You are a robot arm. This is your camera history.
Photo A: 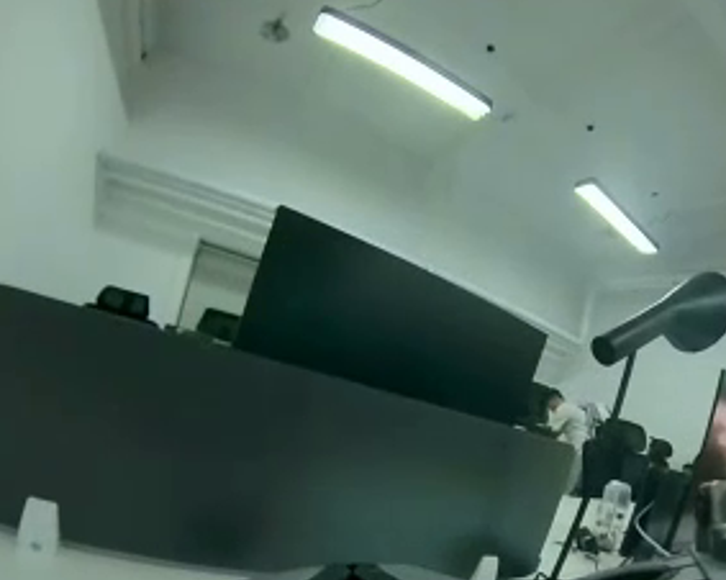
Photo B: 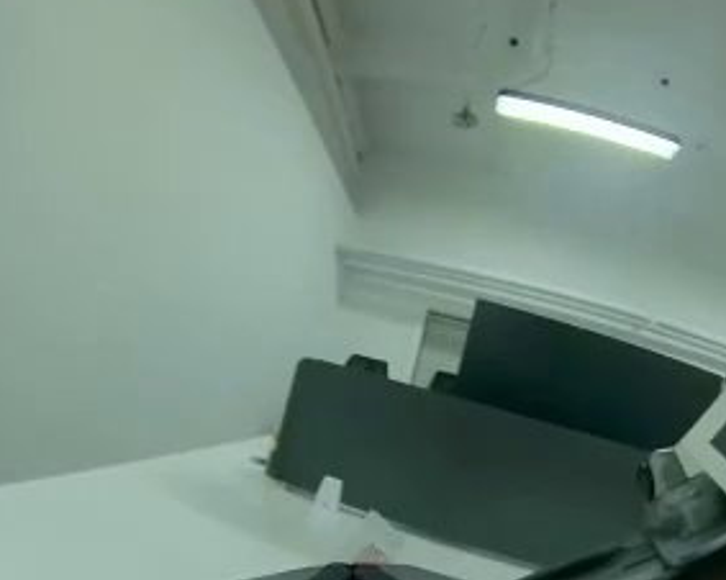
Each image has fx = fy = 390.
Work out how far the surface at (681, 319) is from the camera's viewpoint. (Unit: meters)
~2.95 m

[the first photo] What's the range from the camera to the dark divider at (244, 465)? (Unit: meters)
~0.36 m

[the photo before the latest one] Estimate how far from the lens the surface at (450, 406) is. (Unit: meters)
~0.67 m

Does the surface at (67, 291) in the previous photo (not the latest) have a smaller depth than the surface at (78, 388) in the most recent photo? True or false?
False

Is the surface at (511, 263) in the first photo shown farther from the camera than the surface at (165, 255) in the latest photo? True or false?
True

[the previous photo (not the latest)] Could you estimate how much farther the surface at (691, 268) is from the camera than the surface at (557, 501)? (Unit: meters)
~3.05 m

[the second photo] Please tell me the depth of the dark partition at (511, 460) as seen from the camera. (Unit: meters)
~0.58 m

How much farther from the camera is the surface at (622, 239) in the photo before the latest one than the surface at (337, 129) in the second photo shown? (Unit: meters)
0.58 m

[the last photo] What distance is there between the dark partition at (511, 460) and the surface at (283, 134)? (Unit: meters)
~2.20 m

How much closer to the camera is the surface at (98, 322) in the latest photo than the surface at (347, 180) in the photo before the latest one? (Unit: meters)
2.33 m

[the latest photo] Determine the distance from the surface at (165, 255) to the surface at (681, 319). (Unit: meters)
~3.93 m

